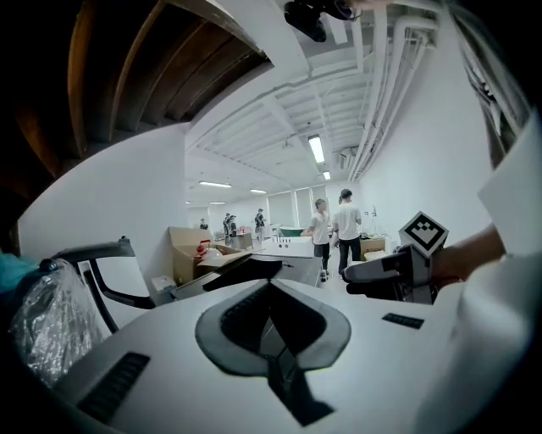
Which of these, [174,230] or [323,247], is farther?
[323,247]

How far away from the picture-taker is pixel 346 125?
1913 mm

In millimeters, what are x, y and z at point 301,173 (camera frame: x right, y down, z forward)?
(1110, -1623, 4382)

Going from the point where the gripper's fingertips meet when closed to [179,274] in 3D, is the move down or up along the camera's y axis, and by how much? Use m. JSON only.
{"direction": "down", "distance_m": 0.456}

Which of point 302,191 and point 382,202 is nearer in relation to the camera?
point 382,202

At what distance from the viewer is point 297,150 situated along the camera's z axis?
285.9 centimetres

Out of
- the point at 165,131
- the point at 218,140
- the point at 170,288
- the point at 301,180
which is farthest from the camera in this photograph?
the point at 301,180

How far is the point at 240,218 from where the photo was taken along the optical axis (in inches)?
193.77

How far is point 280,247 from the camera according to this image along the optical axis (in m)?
3.823

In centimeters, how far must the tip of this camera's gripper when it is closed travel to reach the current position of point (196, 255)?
96.2

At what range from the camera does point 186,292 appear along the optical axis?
438 mm

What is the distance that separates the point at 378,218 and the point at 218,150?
14.390ft

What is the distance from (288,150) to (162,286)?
10.604 ft

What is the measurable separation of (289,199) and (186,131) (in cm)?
402.4

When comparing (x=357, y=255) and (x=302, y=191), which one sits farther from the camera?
(x=302, y=191)

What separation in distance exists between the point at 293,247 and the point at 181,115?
3.634 metres

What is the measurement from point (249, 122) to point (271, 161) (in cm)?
169.2

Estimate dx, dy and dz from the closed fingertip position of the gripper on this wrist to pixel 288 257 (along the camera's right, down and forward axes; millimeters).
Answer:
(105, 188, 662)

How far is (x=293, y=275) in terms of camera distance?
537 mm

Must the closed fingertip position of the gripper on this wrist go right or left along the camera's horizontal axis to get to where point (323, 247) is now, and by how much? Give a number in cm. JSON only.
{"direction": "right", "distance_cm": 113.1}

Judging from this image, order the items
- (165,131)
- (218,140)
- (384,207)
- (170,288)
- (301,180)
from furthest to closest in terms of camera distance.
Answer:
1. (301,180)
2. (384,207)
3. (218,140)
4. (165,131)
5. (170,288)

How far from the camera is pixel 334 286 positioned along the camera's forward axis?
2.058m

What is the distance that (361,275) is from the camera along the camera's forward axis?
13.9cm

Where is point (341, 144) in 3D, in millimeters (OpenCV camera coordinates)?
(1747, -1809, 2636)

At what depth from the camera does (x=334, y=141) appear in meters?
2.533

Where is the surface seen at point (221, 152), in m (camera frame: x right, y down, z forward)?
(-1.050, -1.436, 2.492)

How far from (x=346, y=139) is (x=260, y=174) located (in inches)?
102.02
